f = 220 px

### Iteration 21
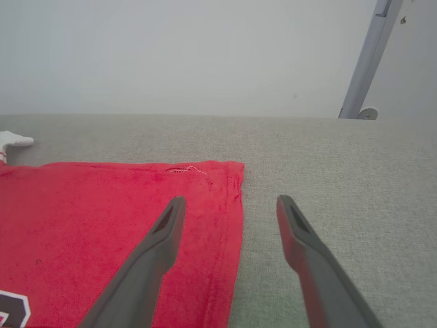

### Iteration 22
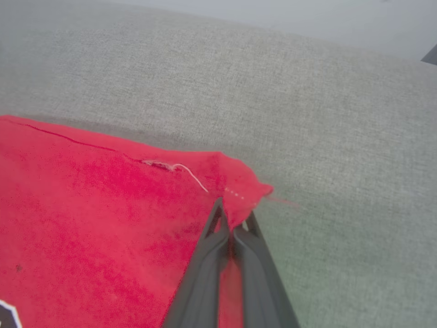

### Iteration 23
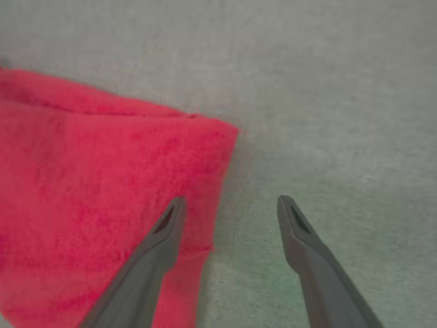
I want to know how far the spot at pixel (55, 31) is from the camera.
About 8.6 inches.

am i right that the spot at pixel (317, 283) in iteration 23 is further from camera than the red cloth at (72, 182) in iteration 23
No.

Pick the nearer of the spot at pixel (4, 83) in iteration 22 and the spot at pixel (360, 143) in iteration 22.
The spot at pixel (360, 143) in iteration 22.

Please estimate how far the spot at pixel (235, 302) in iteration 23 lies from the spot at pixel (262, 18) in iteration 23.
About 9.3 inches.

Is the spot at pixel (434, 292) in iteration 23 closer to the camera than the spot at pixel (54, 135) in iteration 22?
Yes.

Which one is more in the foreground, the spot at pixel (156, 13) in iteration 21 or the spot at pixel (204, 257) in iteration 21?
The spot at pixel (204, 257) in iteration 21.

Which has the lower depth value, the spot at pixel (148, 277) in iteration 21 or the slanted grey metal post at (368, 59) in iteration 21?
The spot at pixel (148, 277) in iteration 21.

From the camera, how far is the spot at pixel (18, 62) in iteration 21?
About 19.3 inches.

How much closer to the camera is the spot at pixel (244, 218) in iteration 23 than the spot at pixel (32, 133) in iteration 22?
1.0 inches.

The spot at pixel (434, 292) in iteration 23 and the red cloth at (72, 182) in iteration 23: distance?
About 10.5 inches.

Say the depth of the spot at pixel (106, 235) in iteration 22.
About 6.4 inches.

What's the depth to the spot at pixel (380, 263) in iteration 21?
About 6.9 inches.

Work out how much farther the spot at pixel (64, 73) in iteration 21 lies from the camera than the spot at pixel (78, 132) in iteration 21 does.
About 6.4 inches.

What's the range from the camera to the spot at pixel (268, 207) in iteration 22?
About 6.9 inches.

